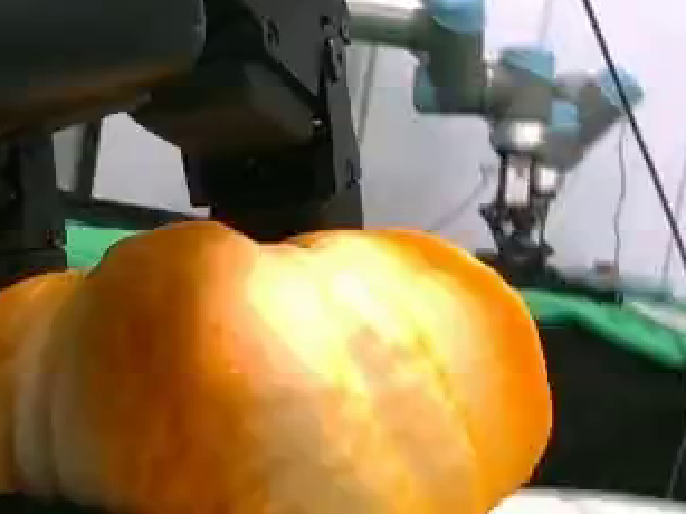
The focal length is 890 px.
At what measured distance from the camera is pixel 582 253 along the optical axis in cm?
201.6

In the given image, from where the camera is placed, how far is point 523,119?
1.24m

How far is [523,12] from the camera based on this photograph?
201.4cm

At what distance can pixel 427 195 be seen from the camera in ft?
6.24

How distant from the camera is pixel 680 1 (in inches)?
79.98

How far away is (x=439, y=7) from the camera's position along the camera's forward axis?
116.9 centimetres

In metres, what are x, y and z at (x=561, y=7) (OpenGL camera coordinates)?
(0.466, 0.541, -2.022)

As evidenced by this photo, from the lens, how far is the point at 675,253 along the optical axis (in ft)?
6.67

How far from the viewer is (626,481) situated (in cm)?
78.8

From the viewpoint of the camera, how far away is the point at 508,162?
1.26 meters

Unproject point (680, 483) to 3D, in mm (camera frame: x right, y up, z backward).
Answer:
(290, -199, -798)

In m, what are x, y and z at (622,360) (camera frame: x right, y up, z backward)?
(0.236, -0.091, -0.789)
